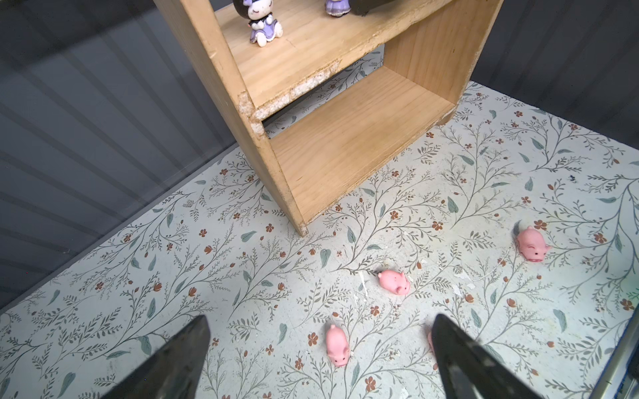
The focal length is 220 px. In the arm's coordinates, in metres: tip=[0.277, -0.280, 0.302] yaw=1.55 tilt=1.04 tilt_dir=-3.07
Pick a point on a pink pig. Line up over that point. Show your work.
Pink pig: pixel (338, 351)
Where the gripper would land: (347, 346)
Gap right in the image ≈ -0.014 m
Gap up in the image ≈ -0.005 m
Image right, in the arm's axes = (cos(yaw), sin(yaw)) = (cos(1.55), sin(1.55)) = (0.021, 1.000)
Image up, in the arm's axes = (-sin(yaw), cos(yaw)) = (-1.000, 0.021)
Move = gap right × image right + gap up × image up = -0.014 × (0.021, 1.000) + (-0.005) × (-1.000, 0.021) = (0.005, -0.014) m
Target = tip + move = (0.277, -0.280) + (0.005, -0.014) = (0.282, -0.294) m
Distance to move = √(0.005² + (-0.014)²) = 0.015 m
Lined up already (within 0.02 m)? 0.015 < 0.02, so yes
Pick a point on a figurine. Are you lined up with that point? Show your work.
Figurine: pixel (254, 14)
Where the gripper would land: (347, 346)
Gap right in the image ≈ -0.056 m
Gap up in the image ≈ 0.242 m
Image right, in the arm's axes = (cos(yaw), sin(yaw)) = (cos(1.55), sin(1.55)) = (0.021, 1.000)
Image up, in the arm's axes = (-sin(yaw), cos(yaw)) = (-1.000, 0.021)
Move = gap right × image right + gap up × image up = -0.056 × (0.021, 1.000) + 0.242 × (-1.000, 0.021) = (-0.243, -0.051) m
Target = tip + move = (0.277, -0.280) + (-0.243, -0.051) = (0.034, -0.331) m
Distance to move = √((-0.243)² + (-0.051)²) = 0.248 m
Lined up (within 0.02 m)? 0.248 ≥ 0.02, so no
